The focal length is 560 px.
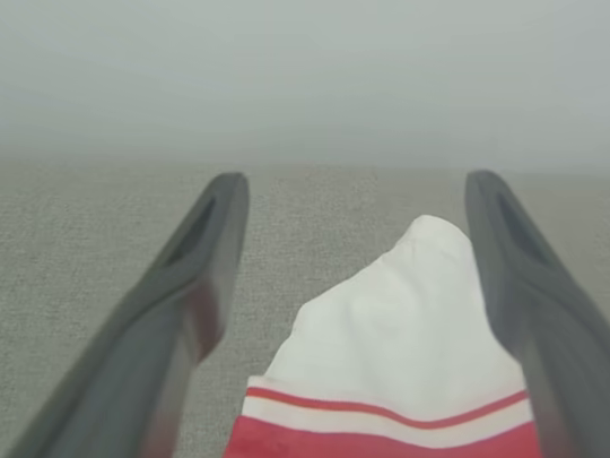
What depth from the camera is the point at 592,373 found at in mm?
64

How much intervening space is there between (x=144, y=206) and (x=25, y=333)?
0.114m

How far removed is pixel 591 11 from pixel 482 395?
0.446 m

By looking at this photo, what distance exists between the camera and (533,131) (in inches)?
23.88

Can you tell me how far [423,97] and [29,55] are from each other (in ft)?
1.236

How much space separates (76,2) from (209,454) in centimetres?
40.7

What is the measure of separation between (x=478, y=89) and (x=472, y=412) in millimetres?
400

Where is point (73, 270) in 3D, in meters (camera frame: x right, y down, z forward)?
(-0.126, 0.021, 0.326)

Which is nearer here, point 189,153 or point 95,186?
point 95,186

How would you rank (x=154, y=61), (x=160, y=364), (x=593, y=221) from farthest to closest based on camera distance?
(x=154, y=61) → (x=593, y=221) → (x=160, y=364)

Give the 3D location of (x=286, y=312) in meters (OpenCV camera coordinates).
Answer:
(-0.009, 0.043, 0.308)

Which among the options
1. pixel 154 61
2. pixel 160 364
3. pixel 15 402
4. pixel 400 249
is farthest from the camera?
pixel 154 61

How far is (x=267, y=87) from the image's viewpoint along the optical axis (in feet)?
1.794

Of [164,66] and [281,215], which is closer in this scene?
[281,215]

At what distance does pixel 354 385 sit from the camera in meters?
0.268

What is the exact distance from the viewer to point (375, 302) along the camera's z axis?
0.303 m

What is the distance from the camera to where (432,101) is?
0.570 m

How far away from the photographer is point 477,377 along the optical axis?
0.889ft

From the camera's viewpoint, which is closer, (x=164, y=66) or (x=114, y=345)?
(x=114, y=345)

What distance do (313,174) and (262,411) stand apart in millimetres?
213

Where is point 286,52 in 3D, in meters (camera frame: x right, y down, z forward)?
(-0.019, -0.171, 0.526)

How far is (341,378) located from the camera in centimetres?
27.1

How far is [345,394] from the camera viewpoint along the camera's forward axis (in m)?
0.264
